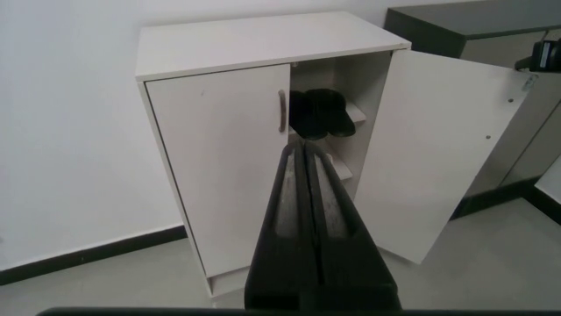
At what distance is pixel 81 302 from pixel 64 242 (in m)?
0.23

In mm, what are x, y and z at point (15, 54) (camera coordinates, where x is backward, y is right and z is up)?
(-679, -621, 253)

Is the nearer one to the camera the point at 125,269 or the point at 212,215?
the point at 212,215

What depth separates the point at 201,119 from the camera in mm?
575

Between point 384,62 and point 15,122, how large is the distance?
97.2 cm

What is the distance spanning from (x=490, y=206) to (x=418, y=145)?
97.3cm

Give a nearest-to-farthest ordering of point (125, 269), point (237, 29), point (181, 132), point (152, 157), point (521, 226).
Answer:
1. point (181, 132)
2. point (237, 29)
3. point (152, 157)
4. point (125, 269)
5. point (521, 226)

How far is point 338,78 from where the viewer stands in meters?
0.96

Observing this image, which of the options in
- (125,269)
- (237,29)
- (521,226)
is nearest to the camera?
(237,29)

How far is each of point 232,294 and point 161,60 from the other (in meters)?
0.88

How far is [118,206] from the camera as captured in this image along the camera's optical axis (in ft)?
3.45

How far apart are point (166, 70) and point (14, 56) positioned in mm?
478

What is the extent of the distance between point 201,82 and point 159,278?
0.90m

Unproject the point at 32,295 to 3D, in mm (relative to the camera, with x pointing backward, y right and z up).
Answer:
(-1067, -912, -492)

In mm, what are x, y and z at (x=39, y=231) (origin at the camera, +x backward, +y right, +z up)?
(-1007, -839, -242)

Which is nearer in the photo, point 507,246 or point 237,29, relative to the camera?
point 237,29

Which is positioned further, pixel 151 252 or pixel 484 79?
pixel 151 252

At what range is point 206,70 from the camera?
0.52m

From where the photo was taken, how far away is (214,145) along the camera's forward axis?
2.052 ft

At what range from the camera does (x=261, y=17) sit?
774mm

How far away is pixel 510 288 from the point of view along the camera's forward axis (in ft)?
3.75

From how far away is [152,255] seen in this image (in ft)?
3.88

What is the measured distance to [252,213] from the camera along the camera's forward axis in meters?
0.82
